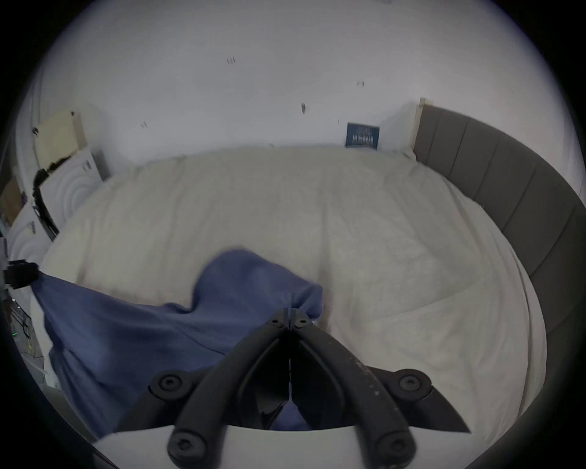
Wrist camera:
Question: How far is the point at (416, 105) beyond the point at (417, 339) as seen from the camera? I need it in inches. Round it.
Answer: 16 in

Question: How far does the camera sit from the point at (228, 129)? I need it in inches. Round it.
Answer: 30 in

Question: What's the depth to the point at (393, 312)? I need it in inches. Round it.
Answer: 8 in

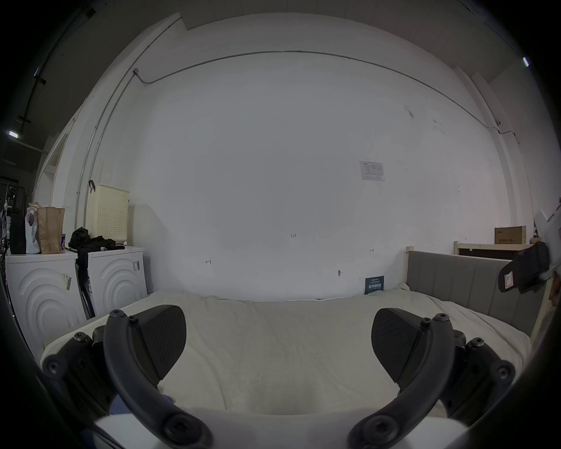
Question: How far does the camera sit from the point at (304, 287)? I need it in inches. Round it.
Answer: 44 in

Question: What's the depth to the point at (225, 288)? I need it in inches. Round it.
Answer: 45 in

